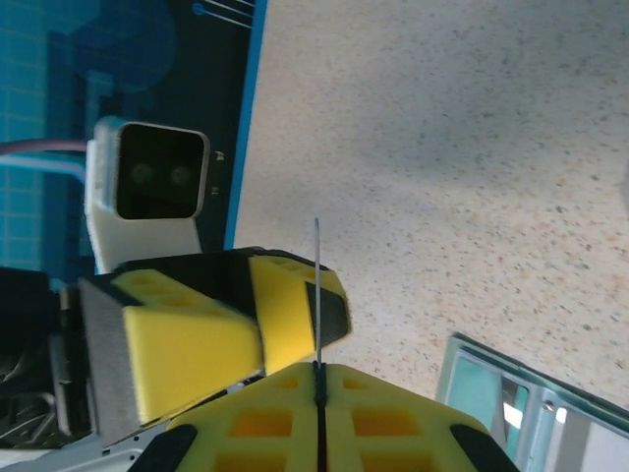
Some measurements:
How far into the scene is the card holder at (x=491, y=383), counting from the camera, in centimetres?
26.9 centimetres
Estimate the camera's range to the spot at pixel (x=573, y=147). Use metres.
0.240 metres
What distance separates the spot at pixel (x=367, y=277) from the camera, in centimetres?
39.8 centimetres
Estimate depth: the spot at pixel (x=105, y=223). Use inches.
6.8 inches
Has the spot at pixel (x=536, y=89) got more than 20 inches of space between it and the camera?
no
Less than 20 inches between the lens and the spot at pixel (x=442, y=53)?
yes
